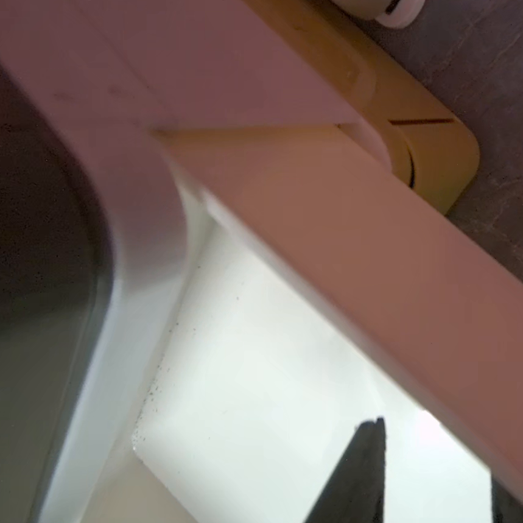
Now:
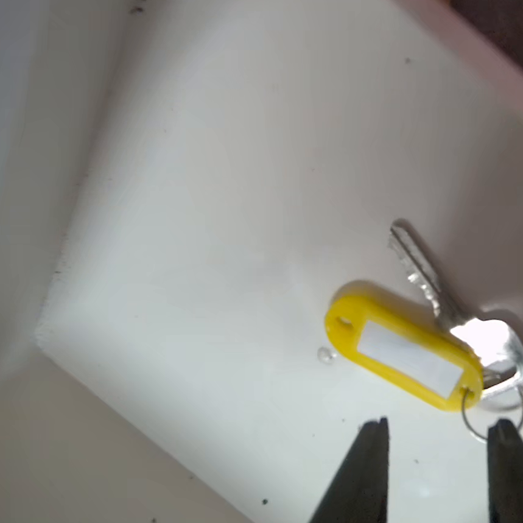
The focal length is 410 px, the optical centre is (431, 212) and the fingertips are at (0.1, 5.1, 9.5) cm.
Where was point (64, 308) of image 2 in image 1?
[156, 423]
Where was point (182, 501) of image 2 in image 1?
out of view
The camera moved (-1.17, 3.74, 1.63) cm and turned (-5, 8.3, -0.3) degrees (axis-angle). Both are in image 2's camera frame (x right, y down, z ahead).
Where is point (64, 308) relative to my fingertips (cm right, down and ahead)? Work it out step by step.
In image 1: (156, 423)
Lens distortion: small, but non-square pixels can throw off triangulation
Depth by eye: about 15.0 cm
Right of the camera: about -13.5 cm
Down from the camera: about 3.3 cm
Offset = (right, down, depth) - fingertips = (-13.5, 3.3, 15.0) - (0.1, 5.1, 9.5) = (-13.6, -1.8, 5.5) cm
If I closed now, would that point be between the fingertips? no
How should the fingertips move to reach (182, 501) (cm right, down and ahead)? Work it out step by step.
In image 1: out of view, so can't triangulate
Depth by eye: about 15.9 cm
Right of the camera: about -9.7 cm
Down from the camera: about 10.5 cm
Offset = (right, down, depth) - fingertips = (-9.7, 10.5, 15.9) - (0.1, 5.1, 9.5) = (-9.8, 5.4, 6.4) cm
If I closed now, would that point be between the fingertips? no
